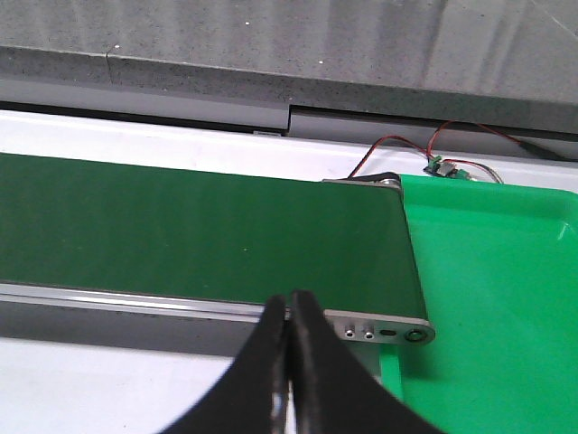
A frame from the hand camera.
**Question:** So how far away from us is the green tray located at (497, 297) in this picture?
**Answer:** 40.9 cm

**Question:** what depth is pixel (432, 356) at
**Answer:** 35.9 cm

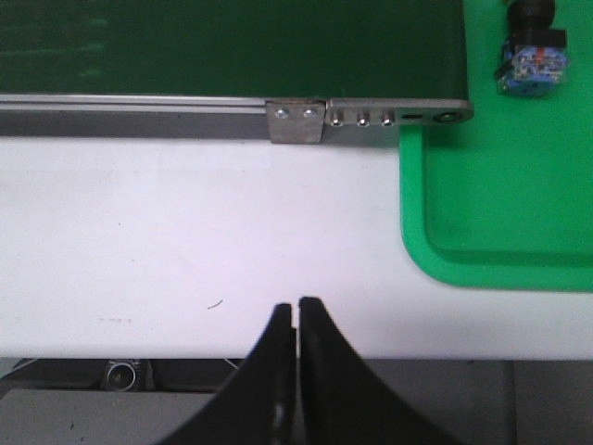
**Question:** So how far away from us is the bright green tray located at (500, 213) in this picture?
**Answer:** 30.2 cm

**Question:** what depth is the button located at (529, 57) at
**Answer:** 29.0 cm

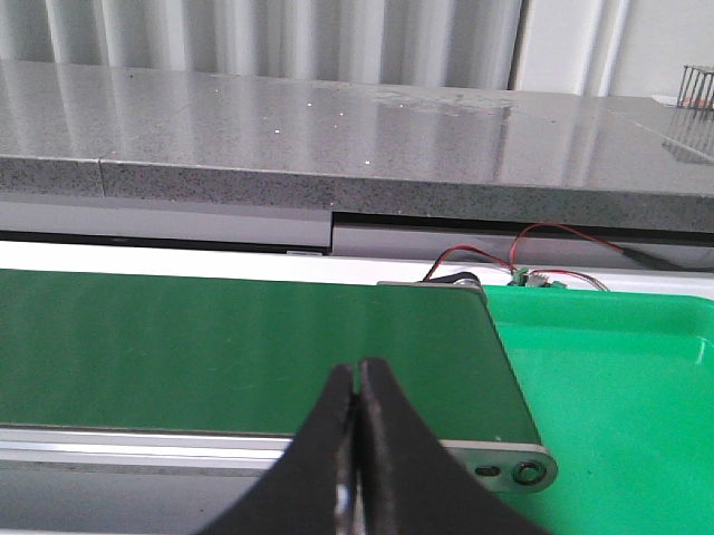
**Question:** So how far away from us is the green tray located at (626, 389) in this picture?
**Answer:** 39.8 cm

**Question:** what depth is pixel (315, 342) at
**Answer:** 32.6 cm

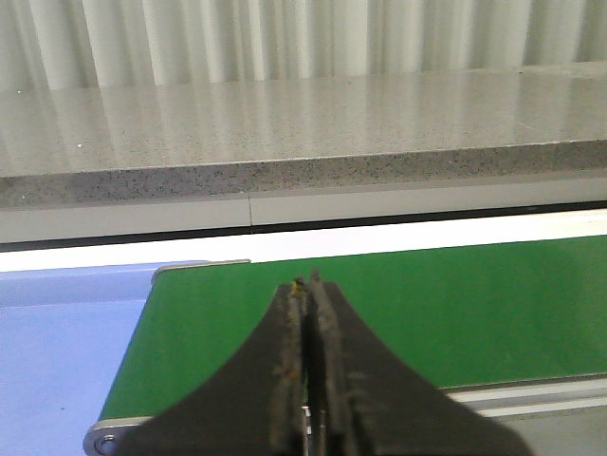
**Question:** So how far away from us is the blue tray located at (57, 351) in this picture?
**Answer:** 38.8 cm

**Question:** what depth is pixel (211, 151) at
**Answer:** 56.9 cm

